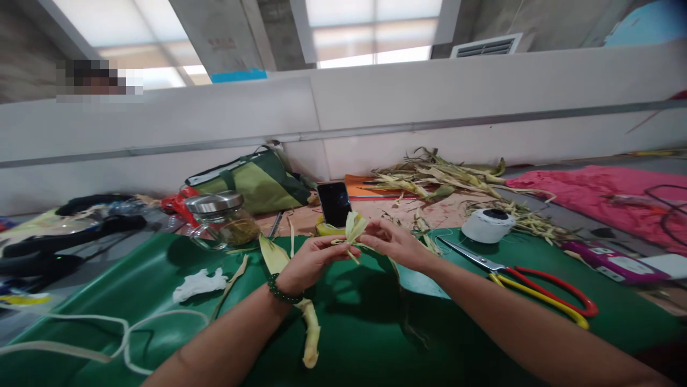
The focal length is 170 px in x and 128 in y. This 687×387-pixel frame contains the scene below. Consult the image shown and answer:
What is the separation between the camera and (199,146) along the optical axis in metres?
0.611

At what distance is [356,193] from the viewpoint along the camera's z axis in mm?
633

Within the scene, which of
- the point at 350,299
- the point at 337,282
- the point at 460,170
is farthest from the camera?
the point at 460,170

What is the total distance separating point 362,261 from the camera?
360 mm

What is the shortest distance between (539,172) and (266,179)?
2.882ft

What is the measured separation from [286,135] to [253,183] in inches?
10.30

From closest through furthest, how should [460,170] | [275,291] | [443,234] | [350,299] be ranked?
[275,291], [350,299], [443,234], [460,170]

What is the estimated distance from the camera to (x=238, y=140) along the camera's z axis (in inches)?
23.33

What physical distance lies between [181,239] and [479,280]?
0.628 meters

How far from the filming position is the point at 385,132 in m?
0.602

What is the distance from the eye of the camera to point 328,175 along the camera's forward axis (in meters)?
0.746

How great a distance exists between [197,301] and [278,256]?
0.553 feet

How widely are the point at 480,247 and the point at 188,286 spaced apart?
617 mm

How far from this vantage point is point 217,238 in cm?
40.5

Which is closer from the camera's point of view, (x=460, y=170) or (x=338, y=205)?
(x=338, y=205)

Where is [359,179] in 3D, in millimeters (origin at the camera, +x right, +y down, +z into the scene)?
(84, -94, 729)

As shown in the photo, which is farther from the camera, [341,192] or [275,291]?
[341,192]

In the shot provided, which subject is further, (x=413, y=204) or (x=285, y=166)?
(x=285, y=166)

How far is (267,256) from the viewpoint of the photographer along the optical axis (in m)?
0.366

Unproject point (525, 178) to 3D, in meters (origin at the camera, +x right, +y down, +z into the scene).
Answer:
(0.639, -0.080, 0.577)

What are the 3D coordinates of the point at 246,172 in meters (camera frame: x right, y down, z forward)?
(-0.255, -0.082, 0.451)

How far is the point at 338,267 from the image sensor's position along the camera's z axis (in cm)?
35.2

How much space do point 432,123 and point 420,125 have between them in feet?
0.149
